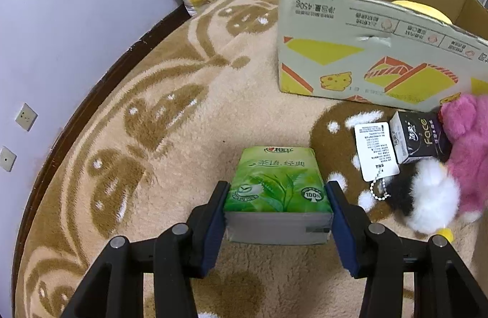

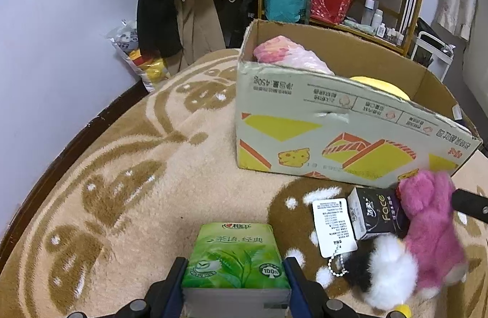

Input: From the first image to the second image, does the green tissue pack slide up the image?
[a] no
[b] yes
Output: [a] no
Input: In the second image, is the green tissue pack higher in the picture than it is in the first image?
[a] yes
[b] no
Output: [b] no
